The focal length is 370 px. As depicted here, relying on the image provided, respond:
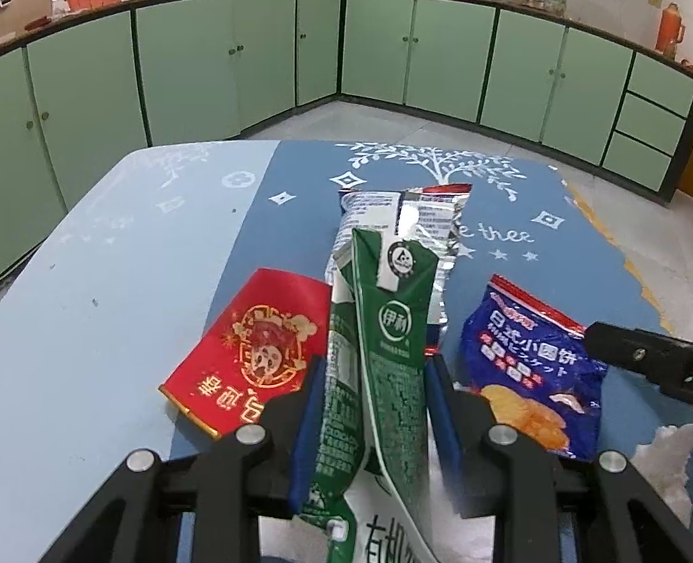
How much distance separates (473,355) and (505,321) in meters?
0.031

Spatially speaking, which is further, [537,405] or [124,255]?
[124,255]

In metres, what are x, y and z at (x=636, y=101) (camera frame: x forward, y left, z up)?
(1.264, -1.417, 0.902)

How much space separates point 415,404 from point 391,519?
0.036m

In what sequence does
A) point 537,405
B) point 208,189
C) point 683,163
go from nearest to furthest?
point 537,405, point 208,189, point 683,163

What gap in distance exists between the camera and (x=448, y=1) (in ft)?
4.973

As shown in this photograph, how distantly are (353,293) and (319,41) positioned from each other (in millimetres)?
2233

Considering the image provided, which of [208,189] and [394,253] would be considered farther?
[208,189]

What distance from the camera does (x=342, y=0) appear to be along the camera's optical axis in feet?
5.905

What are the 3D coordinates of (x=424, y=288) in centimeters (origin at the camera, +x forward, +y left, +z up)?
(11.9, -2.5, -0.2)

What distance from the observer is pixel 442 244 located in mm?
205

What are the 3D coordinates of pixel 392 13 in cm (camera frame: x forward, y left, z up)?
(171.8, -23.0, 153.6)

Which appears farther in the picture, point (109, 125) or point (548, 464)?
point (109, 125)

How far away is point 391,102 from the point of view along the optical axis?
209.3 cm

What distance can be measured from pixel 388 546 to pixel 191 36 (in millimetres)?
1659

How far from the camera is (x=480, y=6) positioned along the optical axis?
1.444 m

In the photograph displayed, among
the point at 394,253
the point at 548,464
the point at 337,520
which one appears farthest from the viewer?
the point at 394,253

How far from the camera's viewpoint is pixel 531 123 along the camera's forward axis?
1.693m

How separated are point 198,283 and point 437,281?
152 mm

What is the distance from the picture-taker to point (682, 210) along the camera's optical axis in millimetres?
1472

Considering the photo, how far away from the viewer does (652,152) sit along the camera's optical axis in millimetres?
1352

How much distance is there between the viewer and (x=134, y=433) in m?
0.155

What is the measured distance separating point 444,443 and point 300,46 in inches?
84.22
